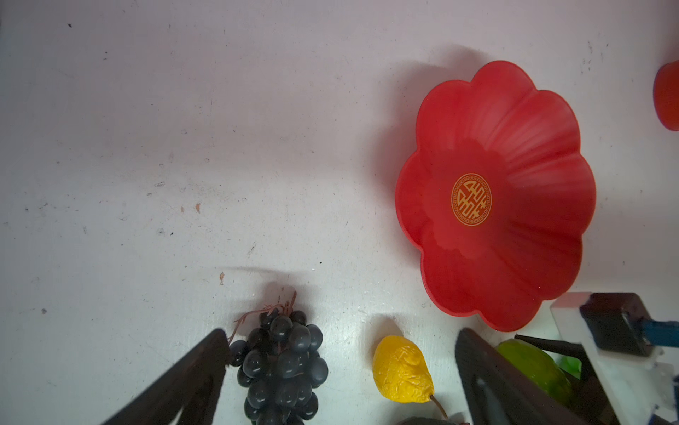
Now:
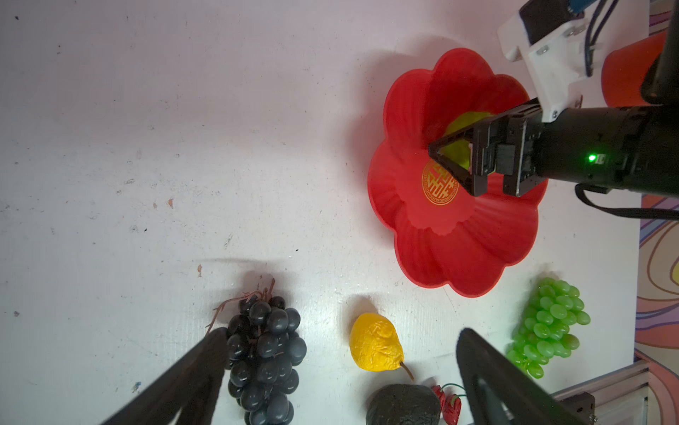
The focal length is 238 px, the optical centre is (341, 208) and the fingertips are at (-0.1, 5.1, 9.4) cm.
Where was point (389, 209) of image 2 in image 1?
[416, 225]
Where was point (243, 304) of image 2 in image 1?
[264, 317]
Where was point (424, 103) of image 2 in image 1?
[459, 116]
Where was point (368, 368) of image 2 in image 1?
[393, 398]
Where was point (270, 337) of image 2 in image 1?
[290, 356]
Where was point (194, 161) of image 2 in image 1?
[223, 166]
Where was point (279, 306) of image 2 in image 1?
[300, 322]
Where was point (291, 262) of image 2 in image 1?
[314, 275]
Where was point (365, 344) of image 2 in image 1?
[391, 370]
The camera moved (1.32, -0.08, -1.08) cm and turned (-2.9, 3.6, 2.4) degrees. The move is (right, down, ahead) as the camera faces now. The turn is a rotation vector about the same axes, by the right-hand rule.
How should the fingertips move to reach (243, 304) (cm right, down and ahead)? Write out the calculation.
In image 1: (264, 317)
Lens distortion: small
Corrected for the turn = (264, 317) rotated by (2.9, -3.6, -2.4) degrees = (253, 308)
Shift in x = 253 - 243 = 10 px
Pixels from centre = 253 - 341 = -88 px
Depth = (focal length * move right - pixels from centre * move ahead) / shift = (238 * 1.32 - (-88) * (-1.08)) / 10 = (314.16 - 95.04) / 10 = 219.12 / 10 = 21.9 cm
Right of the camera: about -9.0 cm
Down from the camera: about 8.3 cm
Offset = (right, down, depth) - fingertips = (-9.0, 8.3, 21.9) - (-0.1, 5.1, 9.4) = (-8.9, 3.2, 12.5) cm
Between the fingers? no
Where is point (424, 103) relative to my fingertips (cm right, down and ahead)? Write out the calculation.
In image 1: (459, 116)
Lens distortion: small
Corrected for the turn = (459, 116) rotated by (2.9, -3.6, -2.4) degrees = (439, 100)
Shift in x = 439 - 424 = 15 px
Pixels from centre = 439 - 341 = 98 px
Depth = (focal length * move right - pixels from centre * move ahead) / shift = (238 * 1.32 - 98 * (-1.08)) / 15 = (314.16 - (-105.84)) / 15 = 420 / 15 = 28.0 cm
Right of the camera: about 9.8 cm
Down from the camera: about -11.6 cm
Offset = (right, down, depth) - fingertips = (9.8, -11.6, 28.0) - (-0.1, 5.1, 9.4) = (9.9, -16.7, 18.6) cm
Between the fingers? no
